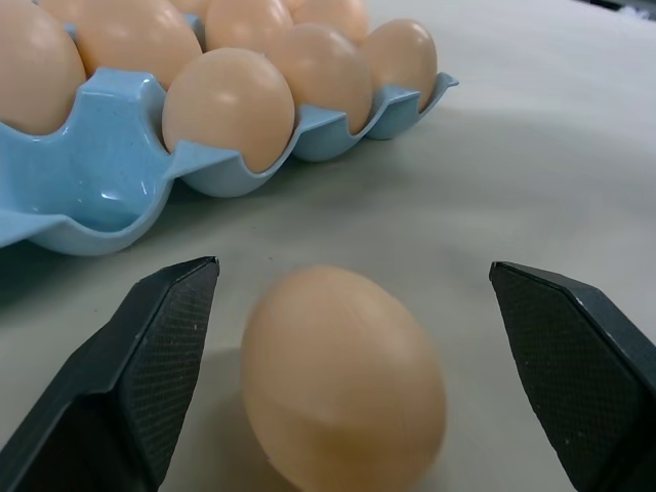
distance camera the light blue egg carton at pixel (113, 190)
12.5 cm

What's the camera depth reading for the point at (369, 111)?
16.4 cm

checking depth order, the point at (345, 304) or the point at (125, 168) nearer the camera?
the point at (345, 304)

